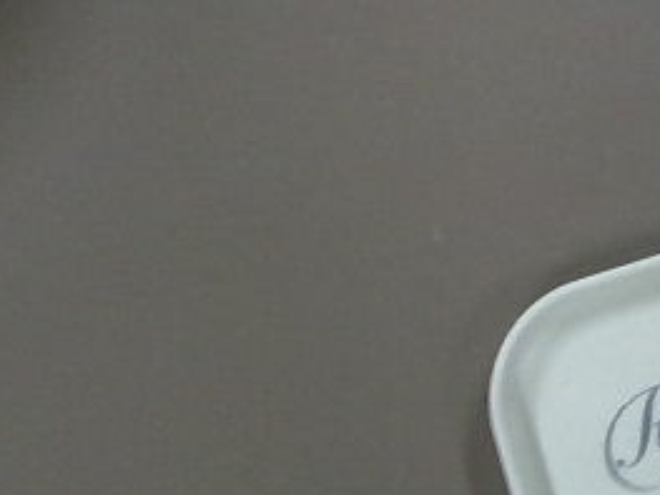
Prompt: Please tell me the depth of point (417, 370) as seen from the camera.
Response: Estimated at 34.4cm.

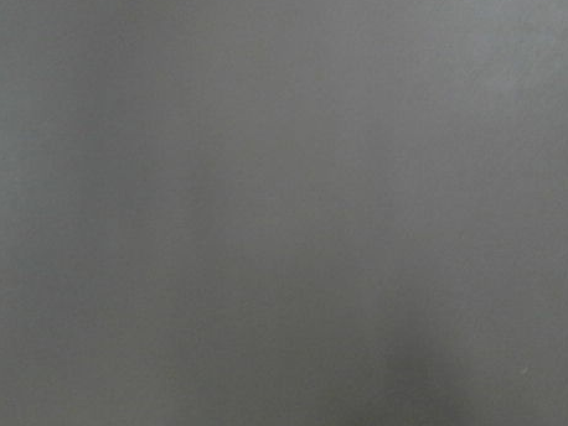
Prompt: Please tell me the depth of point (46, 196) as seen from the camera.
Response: Estimated at 39.3cm.

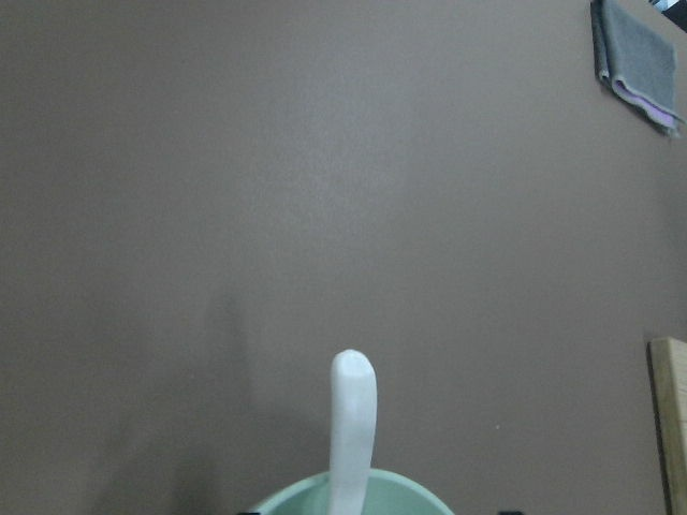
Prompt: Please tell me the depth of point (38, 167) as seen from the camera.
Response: Estimated at 21.9cm.

